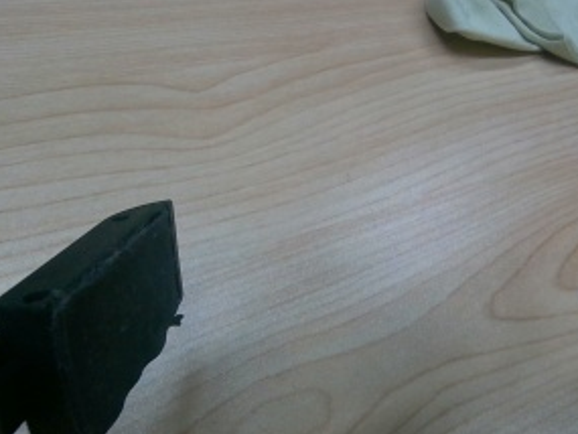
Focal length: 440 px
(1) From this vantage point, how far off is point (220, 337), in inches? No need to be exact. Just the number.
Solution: 5
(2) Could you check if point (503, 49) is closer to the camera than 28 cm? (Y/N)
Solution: Y
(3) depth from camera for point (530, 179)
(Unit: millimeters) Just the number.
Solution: 156
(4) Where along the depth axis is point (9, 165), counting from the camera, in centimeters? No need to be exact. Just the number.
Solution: 14
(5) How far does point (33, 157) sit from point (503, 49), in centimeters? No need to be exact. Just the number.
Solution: 21
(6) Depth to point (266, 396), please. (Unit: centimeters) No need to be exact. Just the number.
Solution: 11
